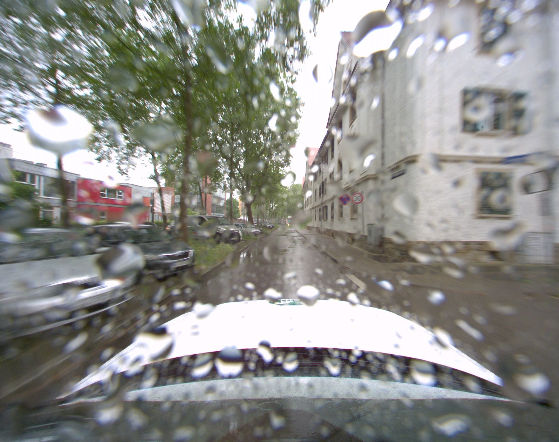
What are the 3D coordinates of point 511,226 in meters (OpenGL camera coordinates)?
(8.47, -0.25, -7.76)

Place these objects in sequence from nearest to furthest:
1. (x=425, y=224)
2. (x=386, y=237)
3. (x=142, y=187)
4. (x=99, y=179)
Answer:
(x=425, y=224) → (x=386, y=237) → (x=99, y=179) → (x=142, y=187)

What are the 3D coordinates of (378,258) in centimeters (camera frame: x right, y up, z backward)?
(354, -140, -776)

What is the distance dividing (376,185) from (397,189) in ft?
6.73

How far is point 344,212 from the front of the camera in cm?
1507

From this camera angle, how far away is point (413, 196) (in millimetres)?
7617

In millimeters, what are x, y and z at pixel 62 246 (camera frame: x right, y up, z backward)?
(-3282, -387, -3104)

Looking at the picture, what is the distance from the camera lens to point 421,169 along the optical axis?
24.7 feet

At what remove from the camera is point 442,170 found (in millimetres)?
7530

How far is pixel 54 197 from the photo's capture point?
85.5 ft

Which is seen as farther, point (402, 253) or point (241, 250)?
point (241, 250)

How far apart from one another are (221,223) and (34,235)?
8.45 m

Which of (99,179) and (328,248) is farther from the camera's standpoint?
(99,179)

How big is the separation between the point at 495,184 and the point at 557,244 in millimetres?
2958

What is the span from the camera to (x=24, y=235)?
4.28 meters

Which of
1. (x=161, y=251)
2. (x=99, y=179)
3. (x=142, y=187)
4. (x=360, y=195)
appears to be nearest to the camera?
(x=161, y=251)

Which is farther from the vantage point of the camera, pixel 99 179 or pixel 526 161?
pixel 99 179

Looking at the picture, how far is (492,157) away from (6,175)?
39.6 meters

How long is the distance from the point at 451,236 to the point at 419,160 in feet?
9.71

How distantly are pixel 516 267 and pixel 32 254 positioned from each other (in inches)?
432

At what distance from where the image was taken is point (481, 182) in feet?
24.9

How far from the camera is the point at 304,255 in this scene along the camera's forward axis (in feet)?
29.8

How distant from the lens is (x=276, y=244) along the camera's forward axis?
13.8 metres
